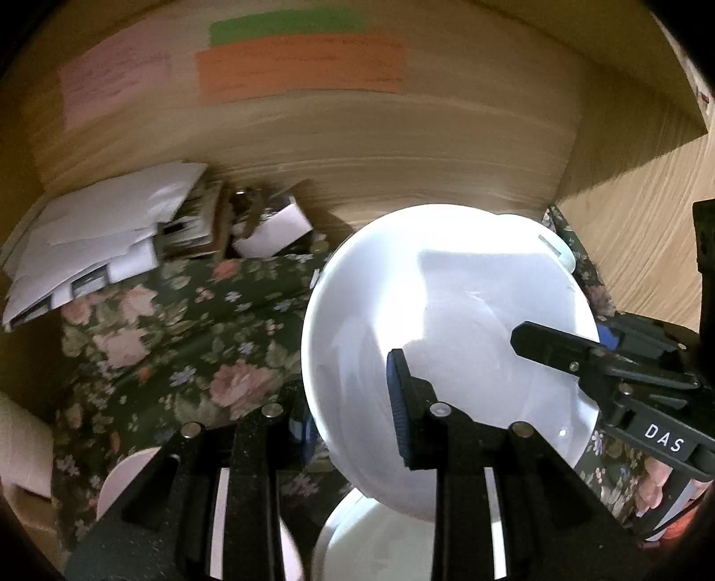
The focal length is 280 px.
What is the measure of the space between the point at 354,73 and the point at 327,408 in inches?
10.92

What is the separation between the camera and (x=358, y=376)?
0.12 m

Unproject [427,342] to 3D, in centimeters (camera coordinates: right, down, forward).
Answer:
(3.7, 2.8, 13.9)

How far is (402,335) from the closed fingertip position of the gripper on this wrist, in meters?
0.03

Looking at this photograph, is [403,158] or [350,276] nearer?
[350,276]

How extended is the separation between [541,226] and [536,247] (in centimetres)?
31.6

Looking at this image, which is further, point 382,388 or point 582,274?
point 582,274

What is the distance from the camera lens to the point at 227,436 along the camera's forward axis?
69mm

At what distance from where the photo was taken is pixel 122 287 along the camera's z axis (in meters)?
0.16

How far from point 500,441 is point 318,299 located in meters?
0.08

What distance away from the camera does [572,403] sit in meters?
0.10

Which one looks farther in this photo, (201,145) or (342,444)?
(201,145)

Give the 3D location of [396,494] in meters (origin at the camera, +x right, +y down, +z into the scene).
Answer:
(0.014, 0.073, 0.077)

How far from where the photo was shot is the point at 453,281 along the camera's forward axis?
0.483 feet

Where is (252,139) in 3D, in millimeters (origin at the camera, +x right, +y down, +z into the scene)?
(-106, -151, 237)

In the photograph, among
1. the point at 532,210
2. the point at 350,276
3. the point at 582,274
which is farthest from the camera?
the point at 532,210

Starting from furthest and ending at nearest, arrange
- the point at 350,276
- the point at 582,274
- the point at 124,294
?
the point at 582,274
the point at 124,294
the point at 350,276

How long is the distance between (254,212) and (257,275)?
57mm

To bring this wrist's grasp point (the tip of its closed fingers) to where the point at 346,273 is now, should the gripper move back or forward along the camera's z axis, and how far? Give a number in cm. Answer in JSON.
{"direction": "back", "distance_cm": 1.9}

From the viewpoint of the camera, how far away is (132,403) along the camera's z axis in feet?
0.62

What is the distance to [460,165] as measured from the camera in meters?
0.31

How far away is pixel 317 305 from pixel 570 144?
477 mm

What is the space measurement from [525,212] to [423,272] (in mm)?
379

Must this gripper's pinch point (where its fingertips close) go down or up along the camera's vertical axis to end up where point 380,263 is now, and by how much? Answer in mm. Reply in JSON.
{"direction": "up", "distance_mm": 46}

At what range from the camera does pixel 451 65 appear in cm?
21.0

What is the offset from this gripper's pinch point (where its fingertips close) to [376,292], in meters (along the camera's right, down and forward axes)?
(0.010, -0.033, 0.003)

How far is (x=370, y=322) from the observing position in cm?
13.4
